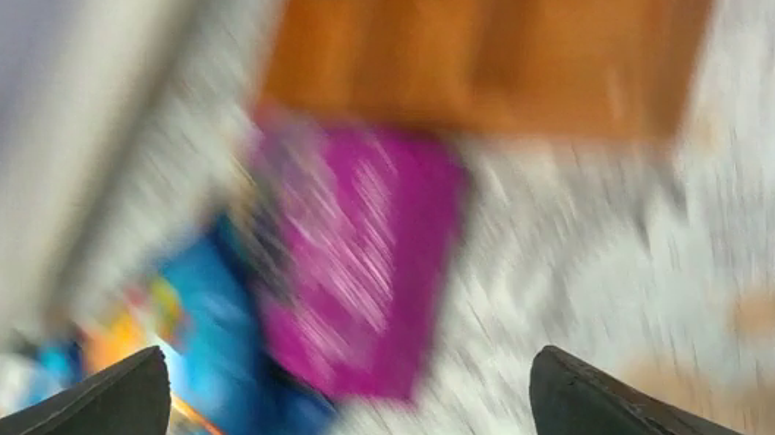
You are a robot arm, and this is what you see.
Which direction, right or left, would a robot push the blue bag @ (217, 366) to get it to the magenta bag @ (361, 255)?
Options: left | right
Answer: right
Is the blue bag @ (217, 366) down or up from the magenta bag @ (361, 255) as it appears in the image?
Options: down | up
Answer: down
